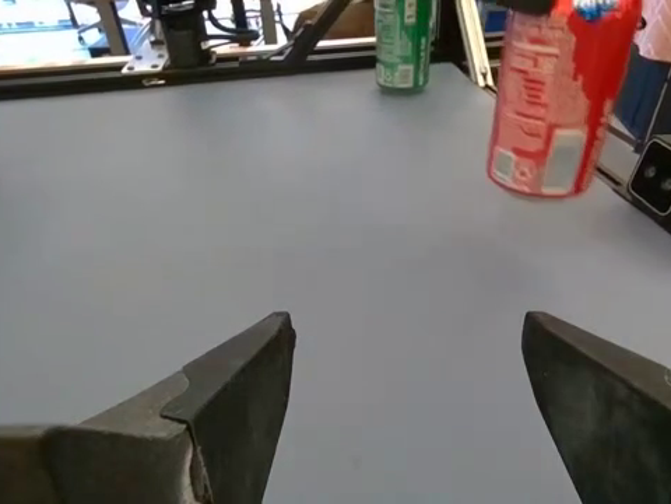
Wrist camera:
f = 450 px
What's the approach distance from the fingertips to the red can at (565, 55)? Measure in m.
0.159 meters
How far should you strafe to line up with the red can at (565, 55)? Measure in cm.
9.3 centimeters to the right
